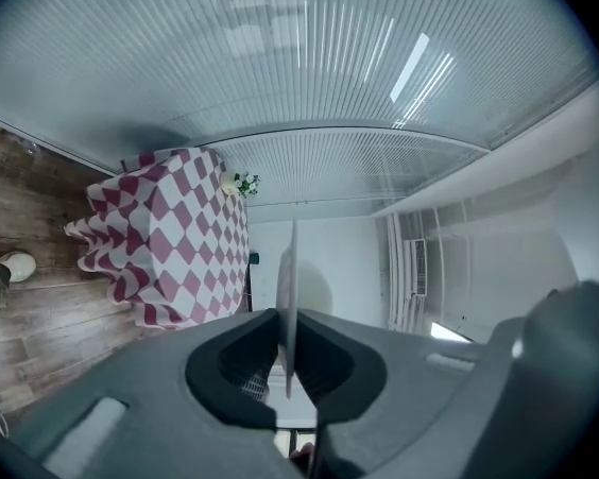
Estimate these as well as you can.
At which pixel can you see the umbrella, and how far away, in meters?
no umbrella visible
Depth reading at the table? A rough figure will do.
approx. 0.4 meters
